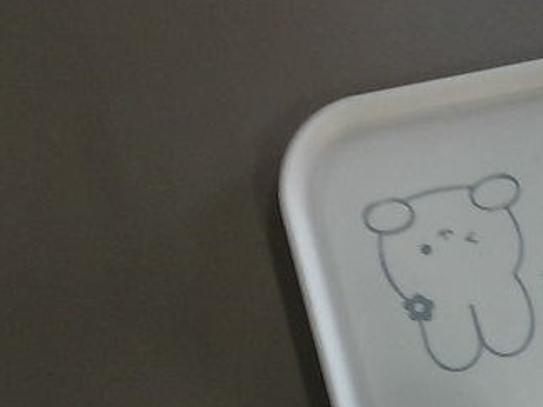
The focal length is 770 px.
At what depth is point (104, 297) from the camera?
0.886 ft

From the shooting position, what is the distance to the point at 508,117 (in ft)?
0.93

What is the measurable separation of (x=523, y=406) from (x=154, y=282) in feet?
0.45

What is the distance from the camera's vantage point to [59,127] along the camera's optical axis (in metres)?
0.28

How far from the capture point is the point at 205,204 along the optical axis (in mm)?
276

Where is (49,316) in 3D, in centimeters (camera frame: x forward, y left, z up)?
(26.8, 7.5, -3.8)

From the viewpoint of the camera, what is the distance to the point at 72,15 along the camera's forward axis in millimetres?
285

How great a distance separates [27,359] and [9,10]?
4.86 inches

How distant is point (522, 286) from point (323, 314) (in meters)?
0.07

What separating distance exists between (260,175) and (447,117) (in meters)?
0.07

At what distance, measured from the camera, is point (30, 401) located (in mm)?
264

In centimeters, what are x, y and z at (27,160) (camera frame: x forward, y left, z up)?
(27.6, 8.5, 1.5)

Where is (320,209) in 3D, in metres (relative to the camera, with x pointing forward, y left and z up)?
(0.275, -0.018, -0.002)

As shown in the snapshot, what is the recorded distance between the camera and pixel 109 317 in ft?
0.88

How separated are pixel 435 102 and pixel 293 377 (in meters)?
0.11

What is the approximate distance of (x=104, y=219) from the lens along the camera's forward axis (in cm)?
27.4

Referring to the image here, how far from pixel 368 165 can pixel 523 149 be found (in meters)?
0.06

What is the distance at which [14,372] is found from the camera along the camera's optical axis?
0.27m
